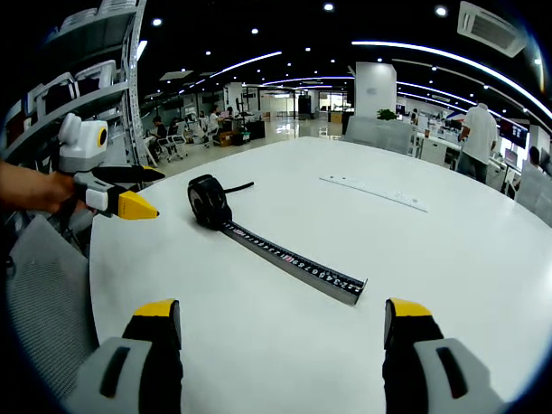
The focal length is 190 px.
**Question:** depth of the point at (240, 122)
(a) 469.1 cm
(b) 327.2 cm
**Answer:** a

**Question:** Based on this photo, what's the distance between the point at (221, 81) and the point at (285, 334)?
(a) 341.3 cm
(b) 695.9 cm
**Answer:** b

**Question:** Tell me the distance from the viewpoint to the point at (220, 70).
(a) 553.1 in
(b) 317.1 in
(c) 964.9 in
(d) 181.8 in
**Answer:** d

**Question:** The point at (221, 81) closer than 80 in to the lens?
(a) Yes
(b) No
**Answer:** b

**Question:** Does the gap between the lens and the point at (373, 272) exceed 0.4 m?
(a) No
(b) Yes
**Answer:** a

